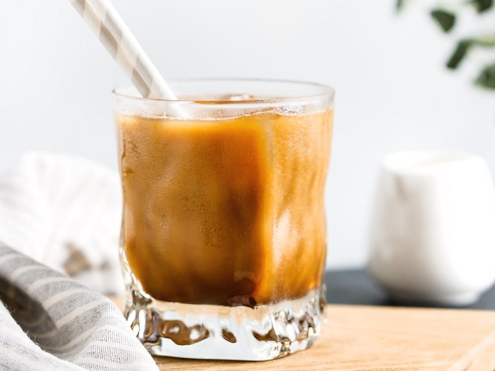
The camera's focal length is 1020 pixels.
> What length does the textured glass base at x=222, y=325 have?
7.1 centimeters
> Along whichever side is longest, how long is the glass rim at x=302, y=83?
8.4 centimeters
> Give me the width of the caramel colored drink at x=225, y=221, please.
7.4 centimeters
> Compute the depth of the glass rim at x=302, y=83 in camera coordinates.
40.7 centimeters
